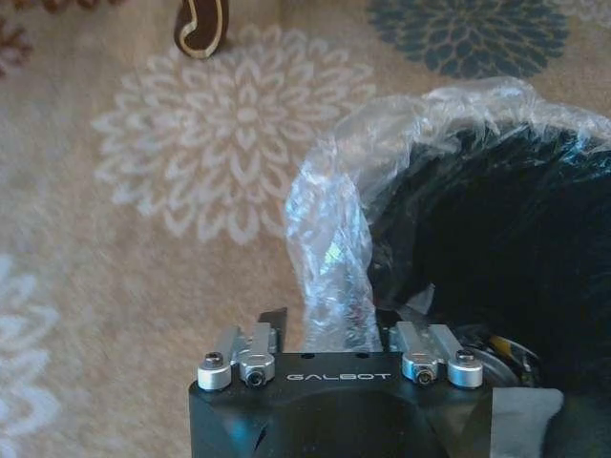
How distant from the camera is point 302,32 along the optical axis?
0.683 meters

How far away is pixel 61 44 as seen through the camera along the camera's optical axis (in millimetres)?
654

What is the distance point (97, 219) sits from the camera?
0.488 meters

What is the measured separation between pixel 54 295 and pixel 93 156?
20.9cm

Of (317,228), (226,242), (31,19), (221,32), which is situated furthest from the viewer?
(31,19)

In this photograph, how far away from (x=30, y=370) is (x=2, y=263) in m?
0.146

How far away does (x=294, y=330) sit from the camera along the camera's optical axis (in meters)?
0.440

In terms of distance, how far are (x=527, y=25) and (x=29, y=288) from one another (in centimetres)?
91.8

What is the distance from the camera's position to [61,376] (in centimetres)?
39.7

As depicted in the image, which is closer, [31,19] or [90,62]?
[90,62]

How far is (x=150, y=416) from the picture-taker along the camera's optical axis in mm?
380

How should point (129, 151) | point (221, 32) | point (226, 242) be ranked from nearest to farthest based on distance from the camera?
1. point (226, 242)
2. point (129, 151)
3. point (221, 32)

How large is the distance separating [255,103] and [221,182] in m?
0.159

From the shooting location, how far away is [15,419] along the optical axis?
1.236 feet

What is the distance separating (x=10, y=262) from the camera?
45.7 cm

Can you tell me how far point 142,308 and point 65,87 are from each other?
1.374 feet

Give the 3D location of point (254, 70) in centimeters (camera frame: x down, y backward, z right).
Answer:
(-27.7, -63.3, -9.0)

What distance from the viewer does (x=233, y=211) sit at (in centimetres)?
49.9

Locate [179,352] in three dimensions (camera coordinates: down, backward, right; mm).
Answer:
(130, -411, -141)

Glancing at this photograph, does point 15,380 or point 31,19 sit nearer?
point 15,380

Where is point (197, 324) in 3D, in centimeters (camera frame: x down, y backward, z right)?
(10.3, -42.6, -12.5)

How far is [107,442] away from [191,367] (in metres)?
0.102

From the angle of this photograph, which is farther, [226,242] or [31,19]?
[31,19]
